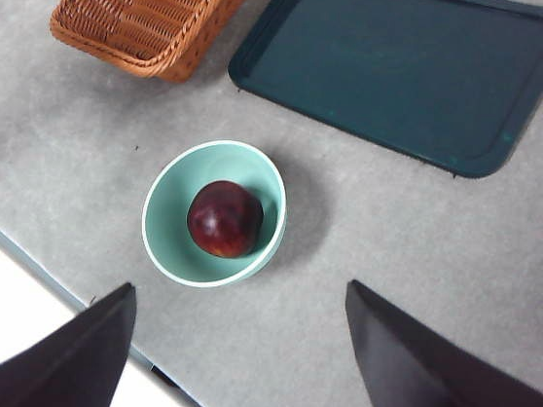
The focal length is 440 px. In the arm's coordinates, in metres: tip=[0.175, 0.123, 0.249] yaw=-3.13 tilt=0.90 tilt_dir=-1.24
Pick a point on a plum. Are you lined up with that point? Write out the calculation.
Plum: pixel (225, 218)
Spot straight below the gripper: (355, 370)
Gap right in the image ≈ -0.077 m
Gap up in the image ≈ 0.102 m
Image right, in the arm's axes = (cos(yaw), sin(yaw)) = (cos(-3.13), sin(-3.13)) = (-1.000, -0.012)
Image up, in the arm's axes = (-sin(yaw), cos(yaw)) = (0.012, -1.000)
Move = gap right × image right + gap up × image up = -0.077 × (-1.000, -0.012) + 0.102 × (0.012, -1.000) = (0.078, -0.101) m
Goal = tip + move = (0.175, 0.123) + (0.078, -0.101) = (0.253, 0.022) m
Length of the move = √(0.078² + (-0.101)²) = 0.128 m
Lined up (within 0.02 m)? 0.128 ≥ 0.02, so no
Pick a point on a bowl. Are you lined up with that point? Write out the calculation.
Bowl: pixel (164, 241)
Spot straight below the gripper: (355, 370)
Gap right in the image ≈ -0.140 m
Gap up in the image ≈ 0.098 m
Image right, in the arm's axes = (cos(yaw), sin(yaw)) = (cos(-3.13), sin(-3.13)) = (-1.000, -0.012)
Image up, in the arm's axes = (-sin(yaw), cos(yaw)) = (0.012, -1.000)
Move = gap right × image right + gap up × image up = -0.140 × (-1.000, -0.012) + 0.098 × (0.012, -1.000) = (0.141, -0.096) m
Goal = tip + move = (0.175, 0.123) + (0.141, -0.096) = (0.316, 0.027) m
Length of the move = √(0.141² + (-0.096)²) = 0.171 m
Lined up (within 0.02 m)? 0.171 ≥ 0.02, so no
